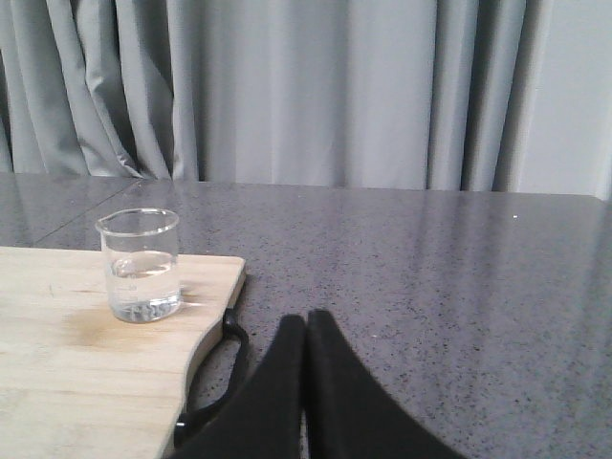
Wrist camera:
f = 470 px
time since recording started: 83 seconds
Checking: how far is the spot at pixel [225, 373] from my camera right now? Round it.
28 centimeters

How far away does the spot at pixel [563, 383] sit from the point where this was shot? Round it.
28 centimeters

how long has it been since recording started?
83 seconds

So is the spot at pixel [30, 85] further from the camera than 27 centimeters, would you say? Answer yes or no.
yes

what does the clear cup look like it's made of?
clear glass or plastic

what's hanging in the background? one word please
curtain

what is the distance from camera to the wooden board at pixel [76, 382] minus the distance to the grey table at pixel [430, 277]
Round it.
-17 centimeters

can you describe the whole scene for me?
a clear cup sits on a pale wooden board on a speckled grey surface, with a curvy black piece by the board's edge. grey curtains hang in the background, and a dark pointed gripper part pokes up from the bottom of the view.

